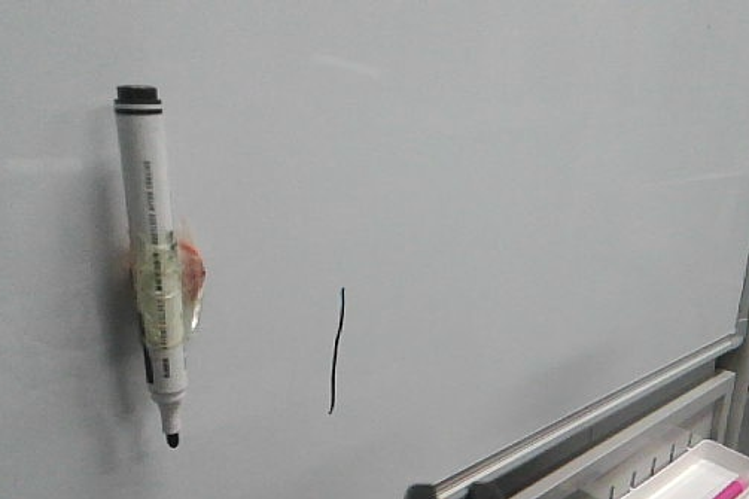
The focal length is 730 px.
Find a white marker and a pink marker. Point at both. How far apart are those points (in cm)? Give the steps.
White marker: pixel (157, 267), depth: about 26.4 cm
Pink marker: pixel (739, 484), depth: about 73.7 cm
Difference in the image plane: about 43.0 cm
Depth difference = 73.7 - 26.4 = 47.3 cm
Straight-line distance = sqrt(difference in the image plane^2 + depth difference^2) = sqrt(43.0^2 + 47.3^2) = 63.9 cm
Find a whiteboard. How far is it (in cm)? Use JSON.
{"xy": [520, 182], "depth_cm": 43.2}
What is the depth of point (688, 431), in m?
0.757
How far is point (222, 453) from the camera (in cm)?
31.7
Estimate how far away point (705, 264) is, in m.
0.657
